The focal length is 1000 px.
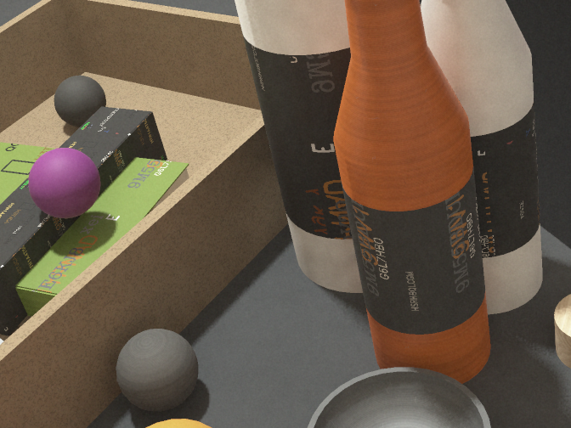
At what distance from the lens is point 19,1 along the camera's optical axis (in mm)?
1020

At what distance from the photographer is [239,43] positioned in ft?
2.35

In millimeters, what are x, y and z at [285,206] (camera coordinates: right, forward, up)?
(0, 569, 4)

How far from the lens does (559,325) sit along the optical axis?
490 millimetres

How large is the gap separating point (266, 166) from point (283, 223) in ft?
0.15

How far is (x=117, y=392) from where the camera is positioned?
1.773 ft

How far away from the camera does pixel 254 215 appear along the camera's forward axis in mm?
604

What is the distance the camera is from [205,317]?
0.58m

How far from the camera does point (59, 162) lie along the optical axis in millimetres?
587

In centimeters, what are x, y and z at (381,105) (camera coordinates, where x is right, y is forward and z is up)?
(4.0, 41.3, 4.5)

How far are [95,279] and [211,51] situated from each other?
28.3 centimetres

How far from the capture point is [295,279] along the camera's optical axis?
1.935ft

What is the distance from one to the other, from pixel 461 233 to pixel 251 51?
14.3 centimetres

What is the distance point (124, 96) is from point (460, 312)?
0.42 meters

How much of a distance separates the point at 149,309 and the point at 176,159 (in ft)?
0.63

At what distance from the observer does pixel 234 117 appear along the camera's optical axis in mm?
746

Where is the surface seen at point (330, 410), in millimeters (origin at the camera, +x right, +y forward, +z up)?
(21, 478, -94)

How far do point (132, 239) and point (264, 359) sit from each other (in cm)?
9.7
